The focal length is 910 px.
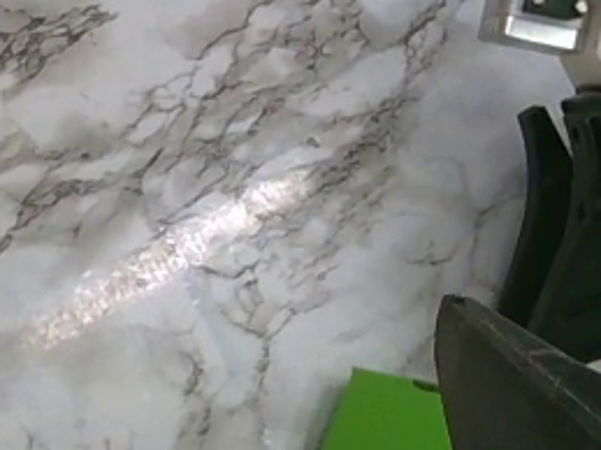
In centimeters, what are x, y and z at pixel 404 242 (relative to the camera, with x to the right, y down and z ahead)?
(5.2, 0.9, 47.1)

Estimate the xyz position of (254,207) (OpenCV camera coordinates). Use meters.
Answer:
(-0.023, -0.009, 0.441)

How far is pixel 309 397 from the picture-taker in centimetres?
42.4

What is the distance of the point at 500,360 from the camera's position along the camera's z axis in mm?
121

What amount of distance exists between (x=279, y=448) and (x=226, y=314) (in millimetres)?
65

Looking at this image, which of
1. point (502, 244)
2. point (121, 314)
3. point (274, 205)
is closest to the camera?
point (121, 314)

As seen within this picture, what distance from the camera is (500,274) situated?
490 mm

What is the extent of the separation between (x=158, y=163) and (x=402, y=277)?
13.5 centimetres

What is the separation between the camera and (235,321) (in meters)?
0.420

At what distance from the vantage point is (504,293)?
467mm

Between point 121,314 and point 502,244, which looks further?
point 502,244

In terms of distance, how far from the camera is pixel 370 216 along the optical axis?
46.7 cm

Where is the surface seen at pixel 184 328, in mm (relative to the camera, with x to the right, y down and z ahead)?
(-53, 46, 408)

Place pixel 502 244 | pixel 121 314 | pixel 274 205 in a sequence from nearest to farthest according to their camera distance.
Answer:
pixel 121 314
pixel 274 205
pixel 502 244

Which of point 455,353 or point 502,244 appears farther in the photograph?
point 502,244

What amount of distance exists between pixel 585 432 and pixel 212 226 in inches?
13.55

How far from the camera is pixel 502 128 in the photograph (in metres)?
0.521

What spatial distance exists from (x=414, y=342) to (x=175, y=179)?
14.2 centimetres

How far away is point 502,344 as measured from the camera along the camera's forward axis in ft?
0.396

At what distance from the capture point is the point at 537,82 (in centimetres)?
54.3

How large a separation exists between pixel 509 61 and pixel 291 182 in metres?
0.169

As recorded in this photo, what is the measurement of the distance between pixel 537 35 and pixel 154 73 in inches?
7.03
